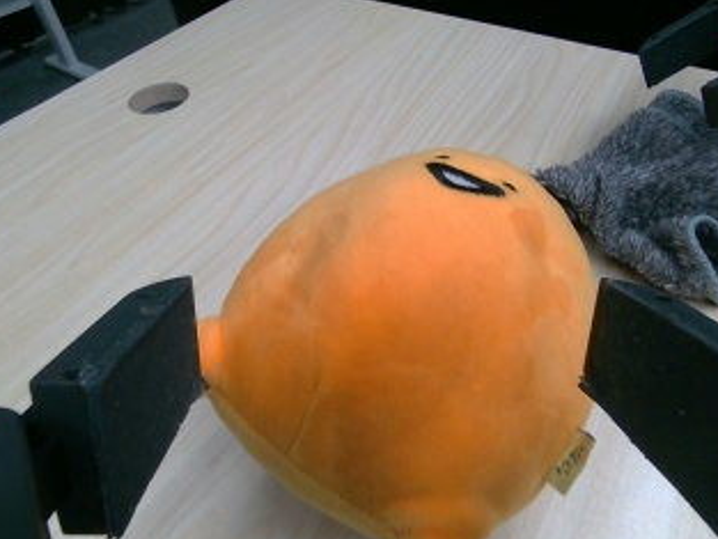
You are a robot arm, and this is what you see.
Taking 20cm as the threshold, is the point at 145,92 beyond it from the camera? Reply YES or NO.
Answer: YES
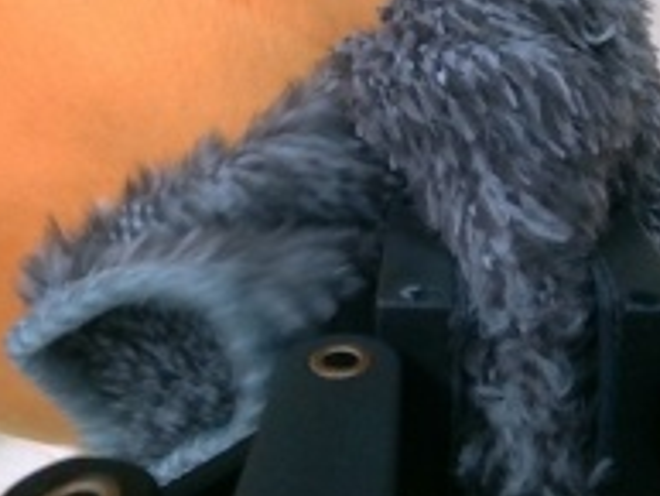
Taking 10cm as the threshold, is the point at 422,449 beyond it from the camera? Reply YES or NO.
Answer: NO
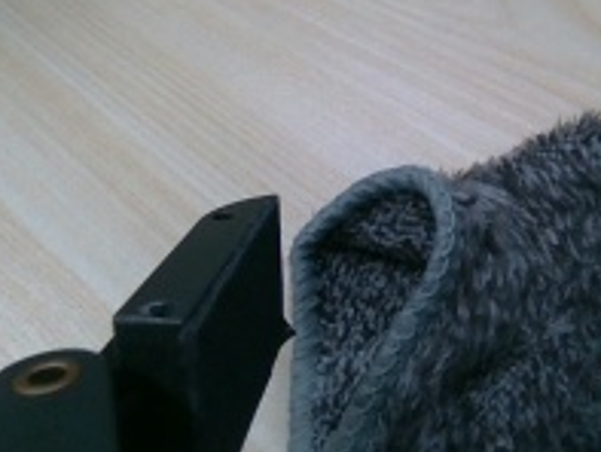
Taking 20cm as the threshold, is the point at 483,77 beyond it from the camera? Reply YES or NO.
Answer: NO
